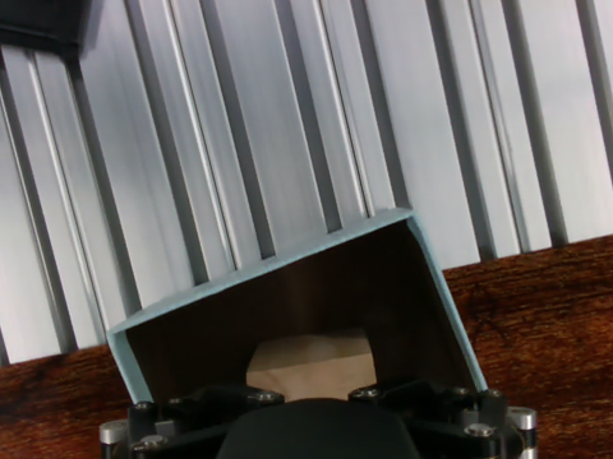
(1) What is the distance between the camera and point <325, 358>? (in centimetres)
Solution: 26.7 cm
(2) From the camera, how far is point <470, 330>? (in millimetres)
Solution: 323 mm
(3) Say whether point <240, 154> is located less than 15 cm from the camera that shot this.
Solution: No
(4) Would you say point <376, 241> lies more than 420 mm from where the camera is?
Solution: No
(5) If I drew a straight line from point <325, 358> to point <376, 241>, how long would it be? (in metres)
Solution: 0.080 m
